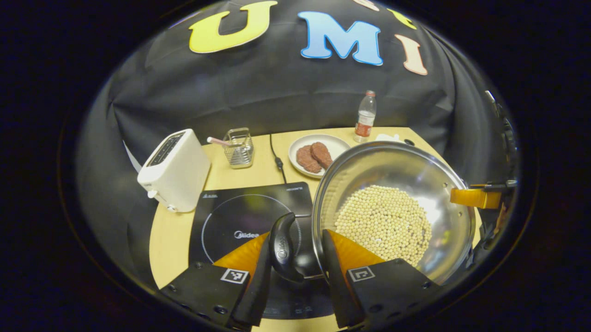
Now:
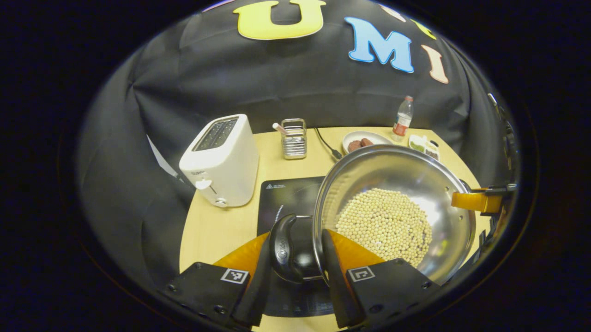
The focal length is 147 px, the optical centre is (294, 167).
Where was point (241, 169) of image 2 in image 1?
[181, 181]
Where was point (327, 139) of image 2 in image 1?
[277, 145]
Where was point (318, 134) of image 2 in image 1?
[271, 140]
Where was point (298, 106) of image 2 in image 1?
[251, 114]
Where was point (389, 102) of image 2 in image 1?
[352, 99]
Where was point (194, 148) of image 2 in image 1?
[148, 164]
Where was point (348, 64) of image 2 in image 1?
[301, 64]
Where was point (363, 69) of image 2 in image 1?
[319, 67]
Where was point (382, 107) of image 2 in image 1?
[344, 106]
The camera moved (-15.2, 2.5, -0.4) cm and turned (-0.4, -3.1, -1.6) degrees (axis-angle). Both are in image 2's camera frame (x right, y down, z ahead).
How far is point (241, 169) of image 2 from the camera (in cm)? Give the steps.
Same point in image 1: (181, 181)
Lens distortion: too large to triangulate
Depth ~ 30.9 cm
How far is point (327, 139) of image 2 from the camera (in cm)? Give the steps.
Same point in image 1: (277, 145)
Lens distortion: too large to triangulate
Depth ~ 54.7 cm
